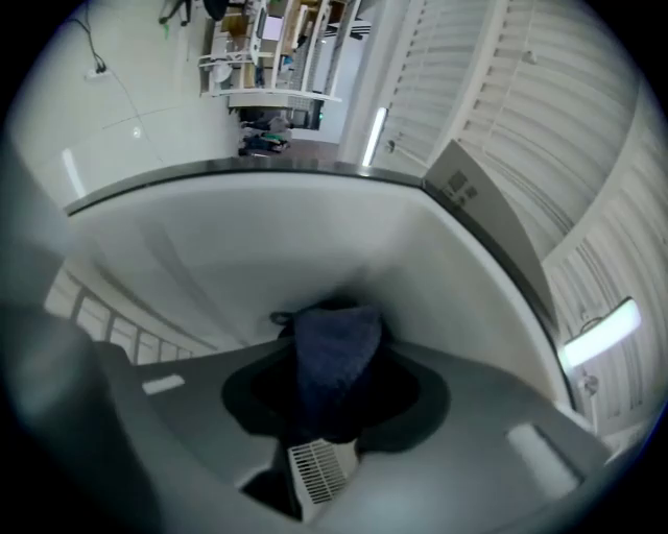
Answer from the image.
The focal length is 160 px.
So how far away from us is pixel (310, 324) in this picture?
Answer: 3.3 inches
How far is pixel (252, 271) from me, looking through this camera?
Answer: 2.6 inches
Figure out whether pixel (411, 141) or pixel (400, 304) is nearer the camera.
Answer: Pixel (400, 304)
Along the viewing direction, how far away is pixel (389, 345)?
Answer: 3.1 inches
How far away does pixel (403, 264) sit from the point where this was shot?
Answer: 3.0 inches
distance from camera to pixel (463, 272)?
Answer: 1.8 inches
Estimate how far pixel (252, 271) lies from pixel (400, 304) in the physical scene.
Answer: 3.4 inches
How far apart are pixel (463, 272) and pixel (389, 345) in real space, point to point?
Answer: 2.2 inches
